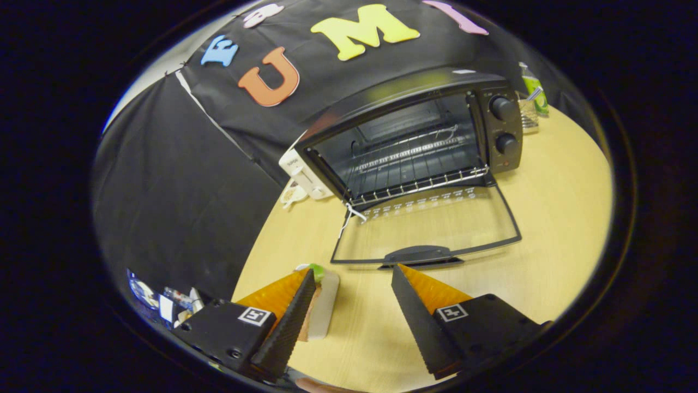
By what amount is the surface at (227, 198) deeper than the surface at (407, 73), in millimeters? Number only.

323

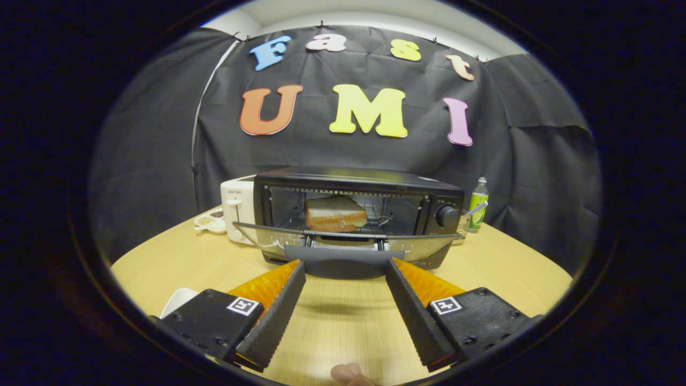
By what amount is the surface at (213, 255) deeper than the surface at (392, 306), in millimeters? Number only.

64

